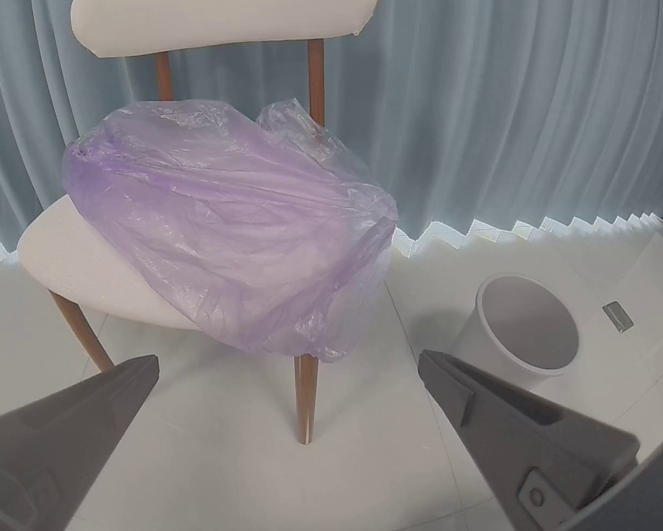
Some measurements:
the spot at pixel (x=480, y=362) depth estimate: 48cm
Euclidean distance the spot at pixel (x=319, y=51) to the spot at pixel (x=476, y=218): 92cm
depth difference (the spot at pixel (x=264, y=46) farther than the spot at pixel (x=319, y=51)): 13cm
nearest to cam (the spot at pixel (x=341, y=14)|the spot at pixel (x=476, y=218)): The spot at pixel (x=341, y=14)
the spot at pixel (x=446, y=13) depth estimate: 49cm
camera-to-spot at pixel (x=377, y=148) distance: 68cm
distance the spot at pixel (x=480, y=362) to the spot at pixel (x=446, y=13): 76cm
